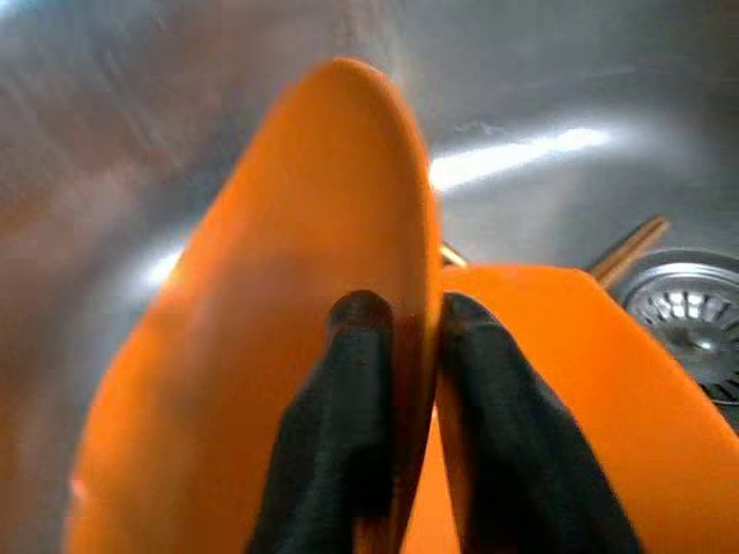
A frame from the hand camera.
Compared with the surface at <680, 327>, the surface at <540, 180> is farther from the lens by six centimetres.
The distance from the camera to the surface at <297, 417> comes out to six centimetres.
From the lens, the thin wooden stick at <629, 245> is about twenty-nine centimetres away.
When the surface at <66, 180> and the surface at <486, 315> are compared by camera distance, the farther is the surface at <66, 180>.
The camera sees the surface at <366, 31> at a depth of twenty-five centimetres.
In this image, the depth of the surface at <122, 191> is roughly twenty-six centimetres.
